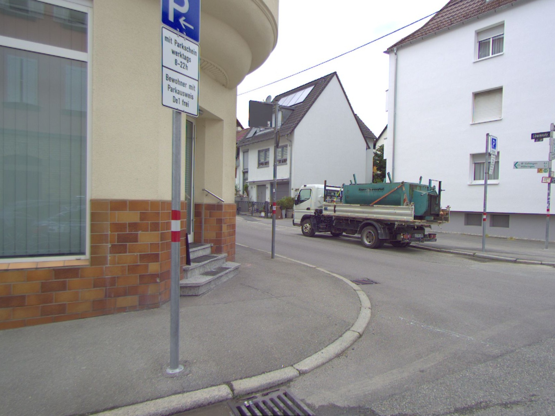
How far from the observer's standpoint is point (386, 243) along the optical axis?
12.3m

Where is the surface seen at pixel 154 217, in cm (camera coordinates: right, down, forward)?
(-152, 11, 422)

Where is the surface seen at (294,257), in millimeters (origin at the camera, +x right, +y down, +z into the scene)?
(442, 1231, 8910)

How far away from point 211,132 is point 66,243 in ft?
9.80

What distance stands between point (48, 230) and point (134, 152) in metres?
1.34

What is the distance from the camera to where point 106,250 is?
396 cm

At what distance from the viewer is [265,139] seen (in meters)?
28.3

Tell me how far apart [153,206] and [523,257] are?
1042 centimetres

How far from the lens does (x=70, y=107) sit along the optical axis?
4093 millimetres

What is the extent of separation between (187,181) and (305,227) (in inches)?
355

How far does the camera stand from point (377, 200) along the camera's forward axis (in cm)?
1175

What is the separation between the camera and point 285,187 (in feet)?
86.7

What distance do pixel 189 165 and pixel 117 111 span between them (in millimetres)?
2151

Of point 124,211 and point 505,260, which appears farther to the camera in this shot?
point 505,260

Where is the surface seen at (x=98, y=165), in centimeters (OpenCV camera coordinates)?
(-208, -47, 396)

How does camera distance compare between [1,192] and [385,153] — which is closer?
[1,192]

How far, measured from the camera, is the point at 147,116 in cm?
417

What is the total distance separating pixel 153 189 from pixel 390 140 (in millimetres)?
17385

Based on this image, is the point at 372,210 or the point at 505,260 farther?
the point at 372,210

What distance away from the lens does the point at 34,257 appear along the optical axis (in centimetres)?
370

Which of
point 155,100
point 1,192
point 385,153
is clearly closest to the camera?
point 155,100

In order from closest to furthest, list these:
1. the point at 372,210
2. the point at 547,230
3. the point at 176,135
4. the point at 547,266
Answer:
1. the point at 176,135
2. the point at 547,266
3. the point at 372,210
4. the point at 547,230

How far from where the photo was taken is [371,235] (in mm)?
11591
